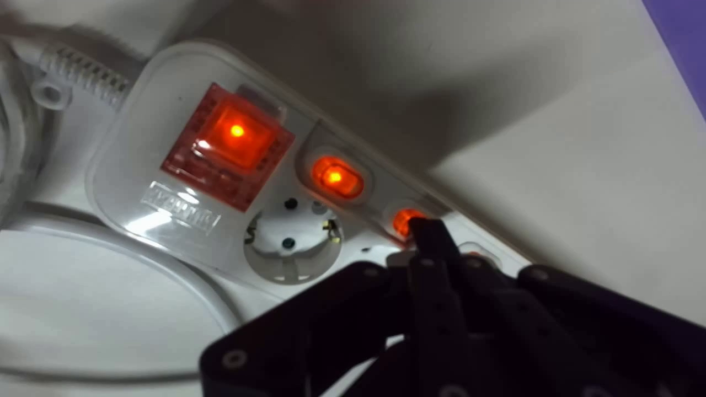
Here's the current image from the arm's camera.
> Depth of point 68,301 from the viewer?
18.6 centimeters.
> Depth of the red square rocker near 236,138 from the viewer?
13.9 centimeters.
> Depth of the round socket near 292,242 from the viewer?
17.8 centimeters.
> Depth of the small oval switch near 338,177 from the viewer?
15.5 centimeters.
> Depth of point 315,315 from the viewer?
10.0 centimeters.
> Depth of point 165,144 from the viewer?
13.4 centimeters.
